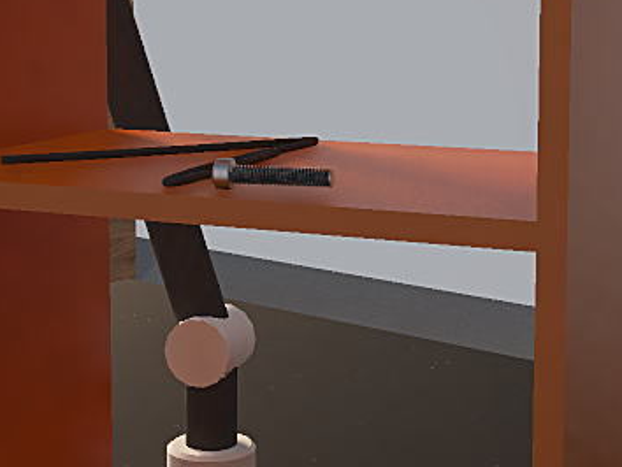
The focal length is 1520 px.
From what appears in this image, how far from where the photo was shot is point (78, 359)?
1222 mm

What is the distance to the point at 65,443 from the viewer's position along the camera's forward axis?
1216mm

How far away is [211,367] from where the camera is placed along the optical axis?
1.316 metres

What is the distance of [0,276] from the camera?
3.664 ft

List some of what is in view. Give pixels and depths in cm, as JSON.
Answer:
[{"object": "bolt", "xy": [267, 176], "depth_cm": 89.9}]

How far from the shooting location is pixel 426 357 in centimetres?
178.9
